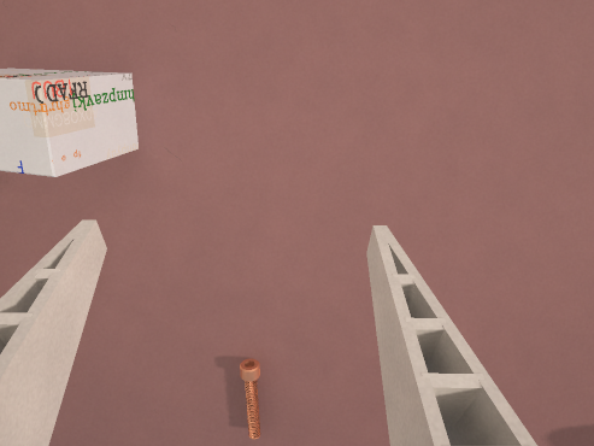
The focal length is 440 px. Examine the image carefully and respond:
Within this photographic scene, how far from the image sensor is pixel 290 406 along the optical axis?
29.1cm

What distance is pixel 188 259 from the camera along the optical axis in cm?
27.1

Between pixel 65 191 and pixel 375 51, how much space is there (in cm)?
20.9

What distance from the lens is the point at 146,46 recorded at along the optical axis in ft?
0.75

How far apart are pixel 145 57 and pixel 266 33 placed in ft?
0.23

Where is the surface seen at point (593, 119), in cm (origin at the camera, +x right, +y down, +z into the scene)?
(12.6, -4.4, 18.7)

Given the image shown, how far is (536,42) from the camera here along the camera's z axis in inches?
7.16

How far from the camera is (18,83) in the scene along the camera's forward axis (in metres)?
0.18

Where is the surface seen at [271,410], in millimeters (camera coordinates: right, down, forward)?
(-17, 123, 296)

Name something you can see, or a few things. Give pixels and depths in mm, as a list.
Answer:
- box (21, 118): 187 mm
- bolt (252, 394): 283 mm

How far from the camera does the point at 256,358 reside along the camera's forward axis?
0.28 meters

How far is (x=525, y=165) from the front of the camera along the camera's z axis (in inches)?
7.89

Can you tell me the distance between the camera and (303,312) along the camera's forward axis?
262mm

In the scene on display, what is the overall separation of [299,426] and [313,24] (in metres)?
0.24
